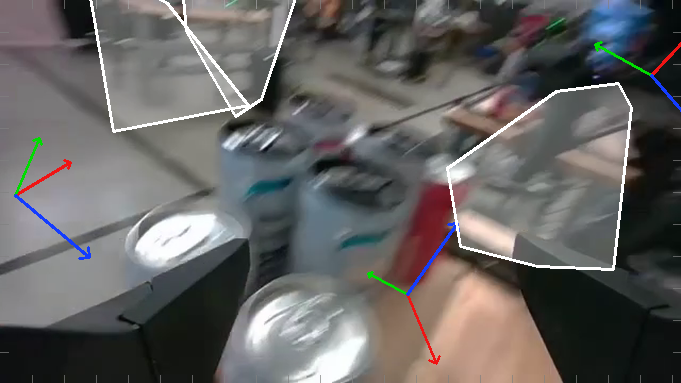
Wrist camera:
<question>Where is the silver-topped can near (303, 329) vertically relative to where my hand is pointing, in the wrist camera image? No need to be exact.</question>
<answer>down: 5 cm</answer>
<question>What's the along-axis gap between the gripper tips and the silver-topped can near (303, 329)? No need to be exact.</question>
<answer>approx. 2 cm</answer>
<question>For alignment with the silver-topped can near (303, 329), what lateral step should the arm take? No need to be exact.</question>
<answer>left: 3 cm</answer>
